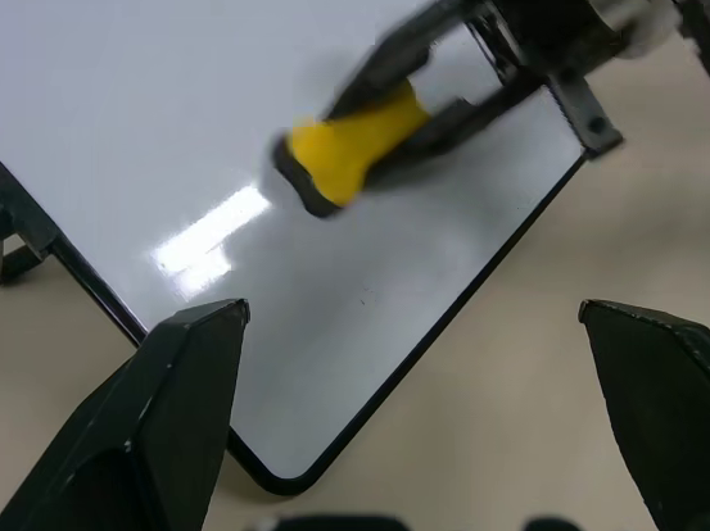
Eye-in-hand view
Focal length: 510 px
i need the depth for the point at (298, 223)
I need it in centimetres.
about 19.2 cm
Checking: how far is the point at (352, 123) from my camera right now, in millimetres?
about 188 mm
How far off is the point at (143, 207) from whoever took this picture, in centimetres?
about 16.6 cm
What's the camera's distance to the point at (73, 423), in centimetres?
about 6.3 cm
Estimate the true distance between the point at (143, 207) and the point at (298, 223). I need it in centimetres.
about 5.4 cm
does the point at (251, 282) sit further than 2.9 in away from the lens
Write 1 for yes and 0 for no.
1
